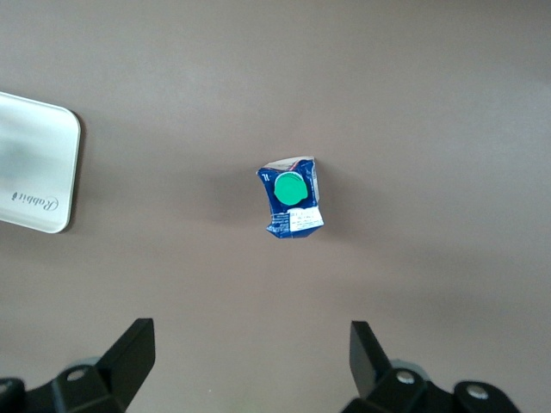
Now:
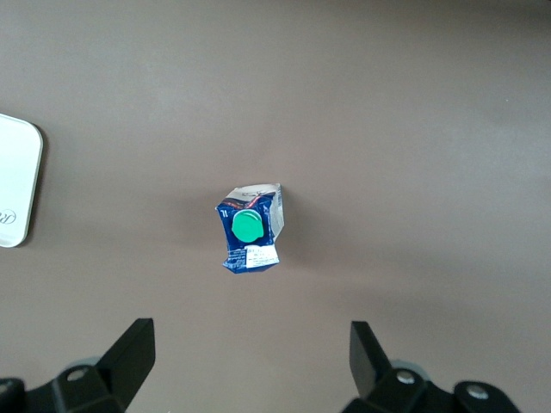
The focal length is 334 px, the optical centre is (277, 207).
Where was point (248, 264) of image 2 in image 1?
[292, 228]
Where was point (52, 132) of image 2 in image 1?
[87, 116]
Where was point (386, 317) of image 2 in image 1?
[428, 288]
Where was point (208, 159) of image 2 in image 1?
[240, 135]
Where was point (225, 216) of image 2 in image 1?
[267, 180]
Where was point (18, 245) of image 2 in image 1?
[61, 231]
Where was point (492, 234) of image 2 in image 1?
[540, 196]
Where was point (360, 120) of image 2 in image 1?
[394, 84]
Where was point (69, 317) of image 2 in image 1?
[112, 299]
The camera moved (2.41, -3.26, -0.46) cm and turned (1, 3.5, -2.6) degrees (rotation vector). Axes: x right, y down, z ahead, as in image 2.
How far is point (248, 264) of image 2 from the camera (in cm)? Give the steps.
Match in image 1: (292, 228)
Lens distortion: small
Corrected for the turn = (292, 228) rotated by (-1, -3.5, 2.6) degrees = (270, 234)
Shift in y = 234 − 264 = -30 px
Pixels from centre = 234 − 207 = 27 px
Depth = (focal length × move down − pixels from centre × move ahead) / shift = (334 × (-3.26) − 27 × (-0.46)) / (-30) = (-1088.84 − (-12.42)) / (-30) = -1076.42 / (-30) = 35.9 cm
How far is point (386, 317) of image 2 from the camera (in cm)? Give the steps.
Match in image 1: (428, 288)
Lens distortion: small
Corrected for the turn = (428, 288) rotated by (-1, -3.5, 2.6) degrees = (401, 298)
Shift in y = 298 − 317 = -19 px
Pixels from centre = 298 − 207 = 91 px
Depth = (focal length × move down − pixels from centre × move ahead) / shift = (334 × (-3.26) − 91 × (-0.46)) / (-19) = (-1088.84 − (-41.86)) / (-19) = -1046.98 / (-19) = 55.1 cm
